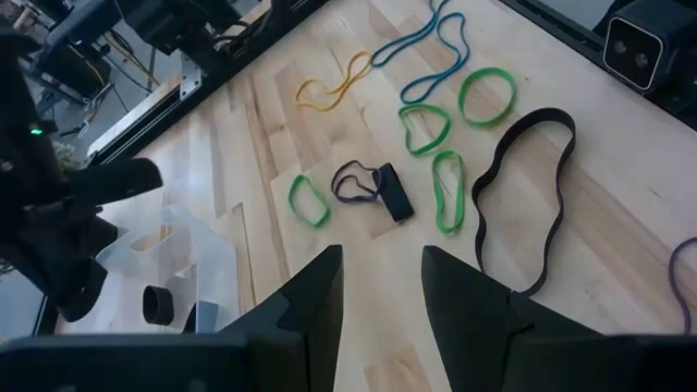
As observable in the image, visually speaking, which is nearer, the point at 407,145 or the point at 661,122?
the point at 661,122

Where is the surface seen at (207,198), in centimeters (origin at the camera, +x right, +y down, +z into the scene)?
(-19.1, -0.1, 46.8)

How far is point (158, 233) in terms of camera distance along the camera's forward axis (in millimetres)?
489

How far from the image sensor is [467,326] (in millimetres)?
74

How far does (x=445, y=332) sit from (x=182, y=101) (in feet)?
2.099

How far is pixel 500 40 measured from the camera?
34.2cm

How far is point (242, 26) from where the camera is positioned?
61.7cm

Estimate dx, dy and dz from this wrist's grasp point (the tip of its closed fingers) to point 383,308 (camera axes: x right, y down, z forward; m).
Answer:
(0.015, 0.067, 0.166)

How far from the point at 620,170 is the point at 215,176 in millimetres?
442

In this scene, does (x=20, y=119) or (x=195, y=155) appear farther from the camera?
(x=195, y=155)

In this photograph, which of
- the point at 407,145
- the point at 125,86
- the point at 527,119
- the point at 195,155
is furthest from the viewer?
the point at 125,86

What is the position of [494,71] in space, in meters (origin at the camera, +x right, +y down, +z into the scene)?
(0.134, -0.120, 0.328)

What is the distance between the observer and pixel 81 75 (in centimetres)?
391.4

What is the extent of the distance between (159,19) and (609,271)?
603 mm

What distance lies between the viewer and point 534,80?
30.2 centimetres

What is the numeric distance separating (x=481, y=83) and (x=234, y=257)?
31.0 cm

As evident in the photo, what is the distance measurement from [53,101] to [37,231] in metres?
5.120

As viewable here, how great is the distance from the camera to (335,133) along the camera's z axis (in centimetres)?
39.9

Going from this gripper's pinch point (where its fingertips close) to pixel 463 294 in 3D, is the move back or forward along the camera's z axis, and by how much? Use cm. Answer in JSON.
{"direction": "back", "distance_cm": 3.4}

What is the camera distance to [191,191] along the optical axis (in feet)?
1.630

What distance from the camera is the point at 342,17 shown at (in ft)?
1.667

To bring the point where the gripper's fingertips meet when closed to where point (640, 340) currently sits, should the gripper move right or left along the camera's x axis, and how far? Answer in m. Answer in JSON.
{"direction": "right", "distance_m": 0.019}

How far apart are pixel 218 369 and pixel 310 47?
53.8cm

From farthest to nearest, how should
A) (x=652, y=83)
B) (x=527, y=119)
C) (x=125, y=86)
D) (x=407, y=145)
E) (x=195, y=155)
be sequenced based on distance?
(x=125, y=86), (x=195, y=155), (x=407, y=145), (x=527, y=119), (x=652, y=83)

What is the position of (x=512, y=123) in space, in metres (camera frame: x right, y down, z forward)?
(0.135, -0.063, 0.294)

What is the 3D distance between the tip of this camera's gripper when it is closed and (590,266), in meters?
0.181

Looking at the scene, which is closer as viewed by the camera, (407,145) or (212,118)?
(407,145)
